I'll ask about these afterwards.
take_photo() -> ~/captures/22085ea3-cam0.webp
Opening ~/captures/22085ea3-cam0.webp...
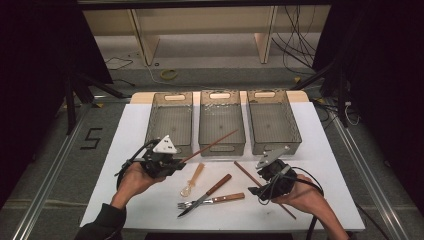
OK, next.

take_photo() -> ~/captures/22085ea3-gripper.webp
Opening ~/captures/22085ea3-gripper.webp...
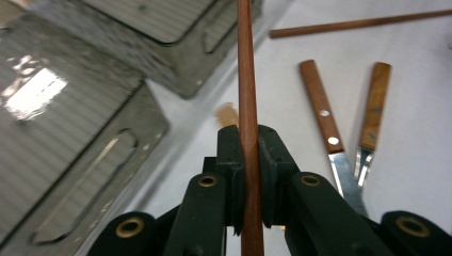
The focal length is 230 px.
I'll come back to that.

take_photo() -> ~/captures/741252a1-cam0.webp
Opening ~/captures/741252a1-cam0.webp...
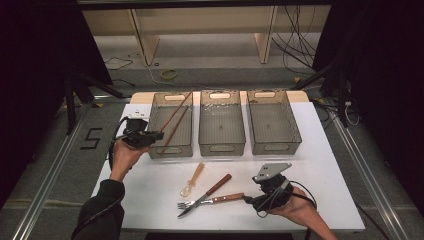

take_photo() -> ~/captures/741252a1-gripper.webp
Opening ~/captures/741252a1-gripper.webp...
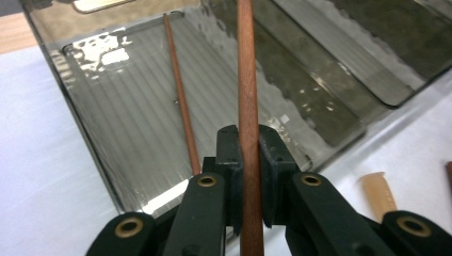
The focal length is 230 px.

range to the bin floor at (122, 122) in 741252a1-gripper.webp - 21.6 cm
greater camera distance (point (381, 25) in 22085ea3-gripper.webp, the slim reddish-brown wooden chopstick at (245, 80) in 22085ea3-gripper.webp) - point (381, 25) in 22085ea3-gripper.webp
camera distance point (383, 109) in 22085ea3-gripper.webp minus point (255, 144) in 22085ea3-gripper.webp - 11.2 cm
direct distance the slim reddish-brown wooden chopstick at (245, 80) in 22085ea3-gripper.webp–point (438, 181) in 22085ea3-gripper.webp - 19.5 cm
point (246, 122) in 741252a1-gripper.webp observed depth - 9.7 cm
